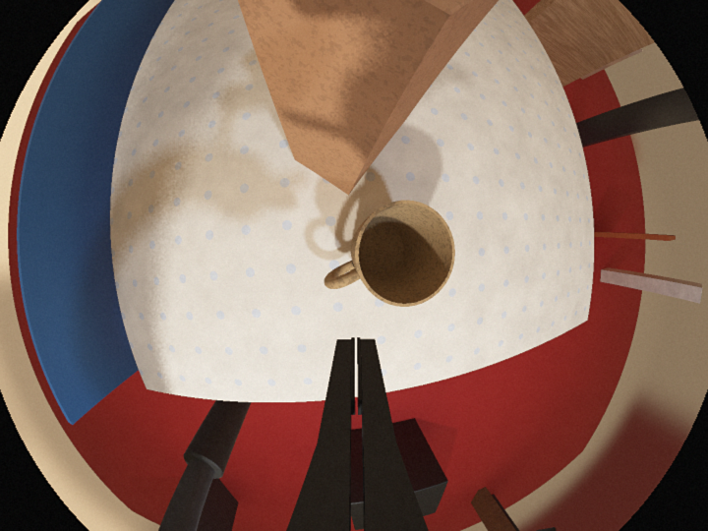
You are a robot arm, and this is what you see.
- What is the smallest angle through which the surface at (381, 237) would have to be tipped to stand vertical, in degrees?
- 90 degrees.
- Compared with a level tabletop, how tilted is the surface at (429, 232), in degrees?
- 86 degrees.
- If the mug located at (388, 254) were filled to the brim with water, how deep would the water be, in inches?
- 4 inches.
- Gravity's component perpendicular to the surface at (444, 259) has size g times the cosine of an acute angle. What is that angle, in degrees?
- 88 degrees.
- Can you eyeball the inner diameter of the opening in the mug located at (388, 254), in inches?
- 3 inches.
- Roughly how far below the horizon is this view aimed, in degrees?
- 81 degrees.
